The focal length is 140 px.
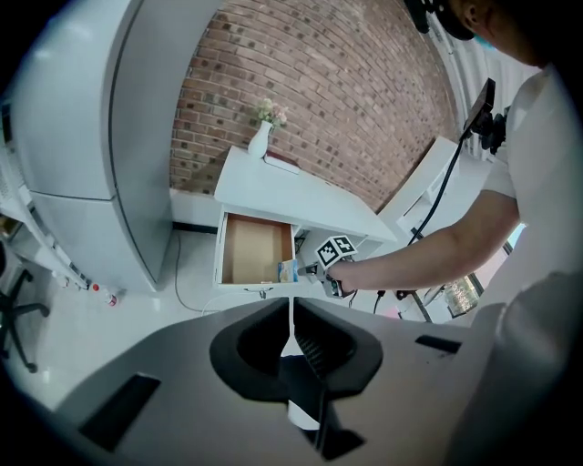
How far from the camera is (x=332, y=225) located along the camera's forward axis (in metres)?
0.636

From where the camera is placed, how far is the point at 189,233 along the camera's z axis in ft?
3.484

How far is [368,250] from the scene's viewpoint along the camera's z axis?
1.187 meters

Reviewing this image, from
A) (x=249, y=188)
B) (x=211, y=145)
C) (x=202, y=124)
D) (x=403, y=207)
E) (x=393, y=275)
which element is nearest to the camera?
(x=393, y=275)

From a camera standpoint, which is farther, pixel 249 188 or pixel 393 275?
pixel 249 188

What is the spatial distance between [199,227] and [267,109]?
1064 mm

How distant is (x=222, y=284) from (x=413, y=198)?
2137 mm

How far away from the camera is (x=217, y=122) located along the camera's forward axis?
645 millimetres

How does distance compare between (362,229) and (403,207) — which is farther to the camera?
(403,207)

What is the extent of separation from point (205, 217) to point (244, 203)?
863 mm

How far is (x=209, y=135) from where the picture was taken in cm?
68.0

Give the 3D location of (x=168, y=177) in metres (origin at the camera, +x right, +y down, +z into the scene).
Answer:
(-0.852, -0.371, 0.715)

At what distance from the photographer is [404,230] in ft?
4.980

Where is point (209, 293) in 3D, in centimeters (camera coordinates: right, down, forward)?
(-58.2, 43.5, 82.5)

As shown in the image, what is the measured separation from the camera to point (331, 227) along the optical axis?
2.102 ft

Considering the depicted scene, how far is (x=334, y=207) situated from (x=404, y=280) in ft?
2.117

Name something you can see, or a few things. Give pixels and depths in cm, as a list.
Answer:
- white vase [261, 139]: 70.8 cm

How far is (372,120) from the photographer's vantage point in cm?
88.5
